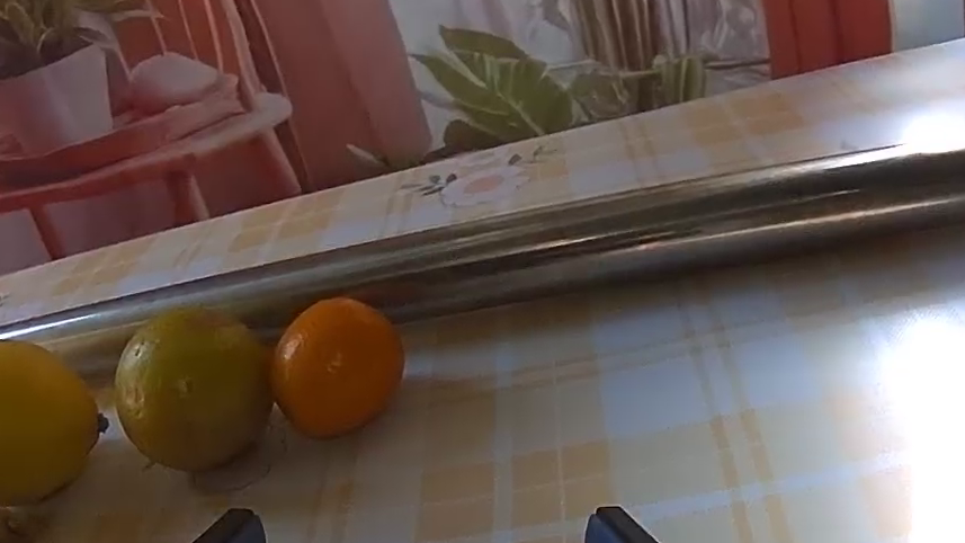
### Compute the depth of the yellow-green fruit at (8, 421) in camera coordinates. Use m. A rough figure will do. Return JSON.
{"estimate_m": 0.24}

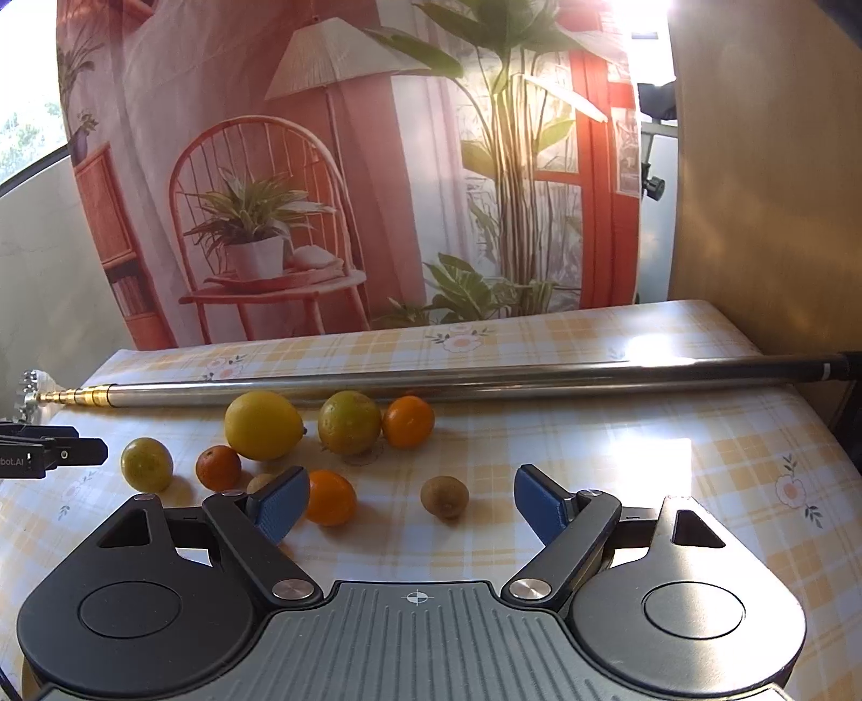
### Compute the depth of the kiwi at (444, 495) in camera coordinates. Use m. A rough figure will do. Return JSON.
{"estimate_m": 0.24}

